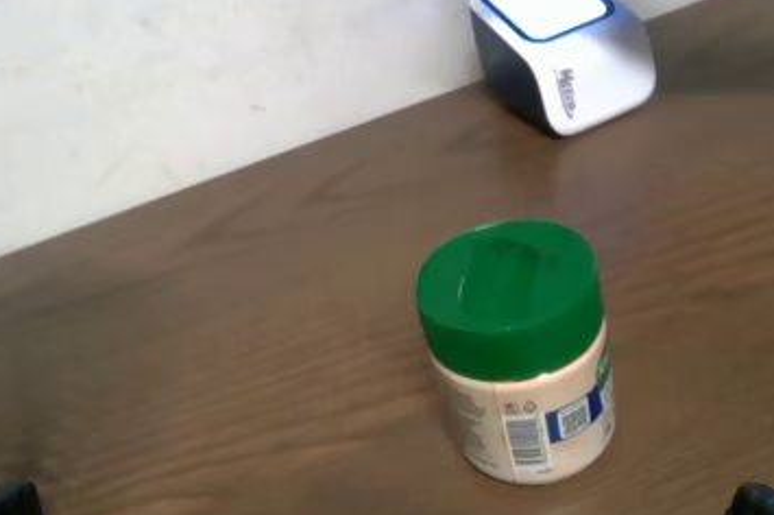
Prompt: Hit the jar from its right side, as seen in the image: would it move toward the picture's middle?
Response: Yes

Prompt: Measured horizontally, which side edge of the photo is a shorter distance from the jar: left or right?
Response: Right

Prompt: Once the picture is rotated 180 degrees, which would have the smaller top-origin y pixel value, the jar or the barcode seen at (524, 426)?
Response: The barcode

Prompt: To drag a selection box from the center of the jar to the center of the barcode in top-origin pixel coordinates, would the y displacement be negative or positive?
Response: Positive

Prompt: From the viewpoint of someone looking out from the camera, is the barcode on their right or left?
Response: Right

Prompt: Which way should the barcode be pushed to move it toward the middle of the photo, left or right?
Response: Left

